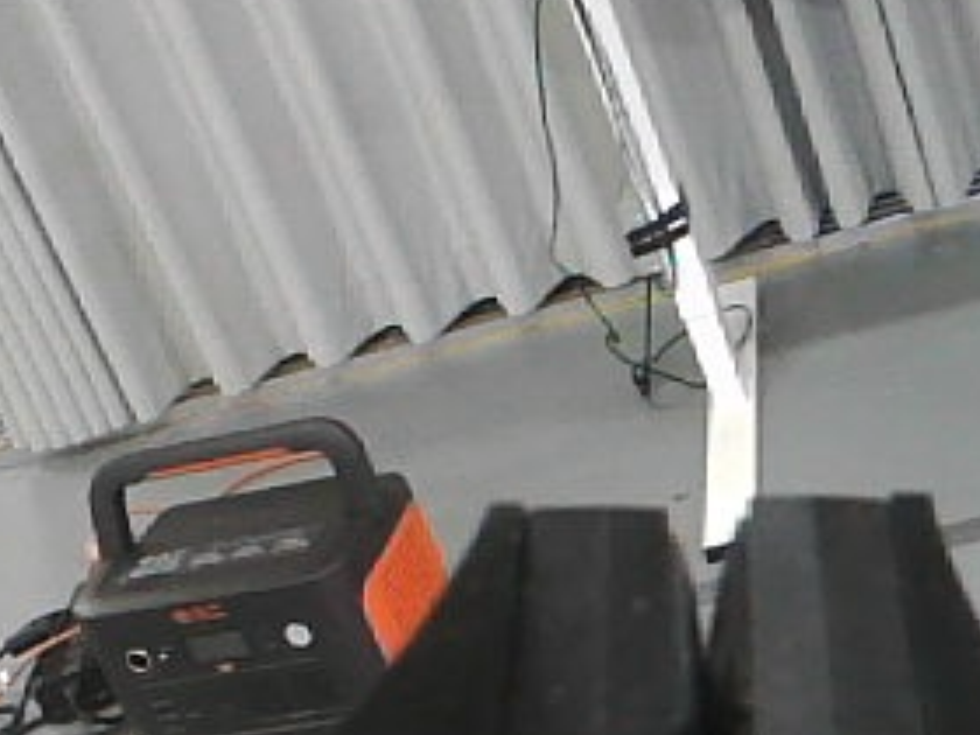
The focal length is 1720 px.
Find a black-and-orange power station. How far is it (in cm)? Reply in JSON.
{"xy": [250, 610], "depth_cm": 162.7}
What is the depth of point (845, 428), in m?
2.05
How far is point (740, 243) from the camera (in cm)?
257.8
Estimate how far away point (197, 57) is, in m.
2.46
